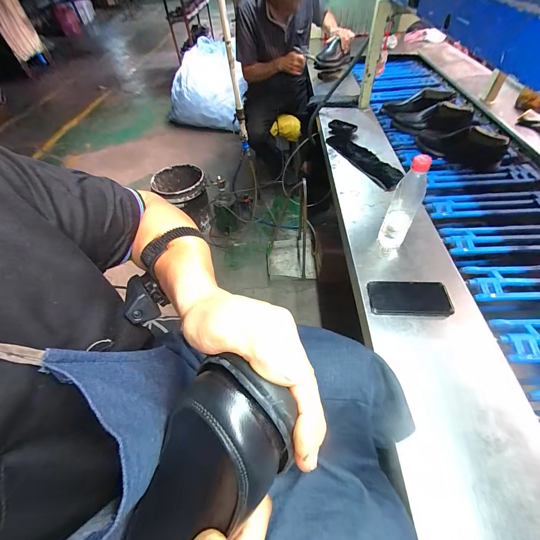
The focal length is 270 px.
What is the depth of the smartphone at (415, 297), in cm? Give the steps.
Edge pixels: (368, 298), (450, 299)
Physical size across the view ~ 17.7 cm
Size in the image = sqrt((450 - 368)**2 + (299 - 298)**2) = 82 px
Distance from the camera = focal length * physical size / size in the image = 270 * 17.7 / 82 = 58.3 cm
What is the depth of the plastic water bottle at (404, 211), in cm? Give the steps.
Edge pixels: (424, 154), (385, 255)
Physical size across the view ~ 23.9 cm
Size in the image = sqrt((424 - 385)**2 + (255 - 154)**2) = 108 px
Distance from the camera = focal length * physical size / size in the image = 270 * 23.9 / 108 = 59.8 cm
